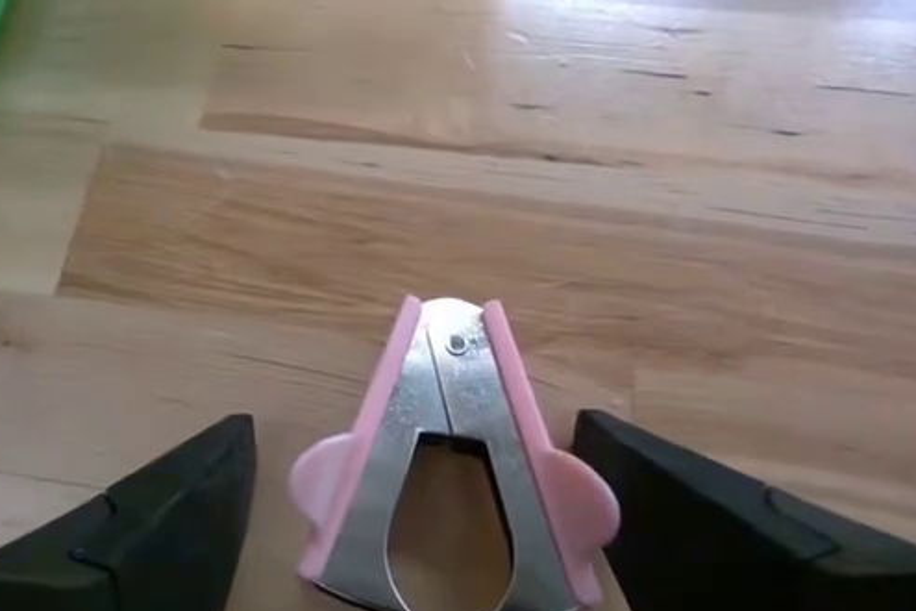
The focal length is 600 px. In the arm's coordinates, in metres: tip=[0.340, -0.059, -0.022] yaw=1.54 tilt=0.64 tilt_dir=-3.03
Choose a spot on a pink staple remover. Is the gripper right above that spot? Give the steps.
Pink staple remover: at (450, 391)
Going straight down, the gripper lands at: (428, 437)
Error right in the picture ~ 0.004 m
Error up in the picture ~ 0.006 m
Picture right, in the arm's axes = (cos(yaw), sin(yaw)) = (cos(1.54), sin(1.54)) = (0.031, 1.000)
Picture up, in the arm's axes = (-sin(yaw), cos(yaw)) = (-1.000, 0.031)
Move = error right * picture right + error up * picture up = 0.004 * (0.031, 1.000) + 0.006 * (-1.000, 0.031) = (-0.006, 0.004) m
Goal = tip + move = (0.340, -0.059) + (-0.006, 0.004) = (0.334, -0.055) m
Distance to move = sqrt((-0.006)**2 + 0.004**2) = 0.007 m
Lined up (within 0.02 m)? 0.007 < 0.02, so yes
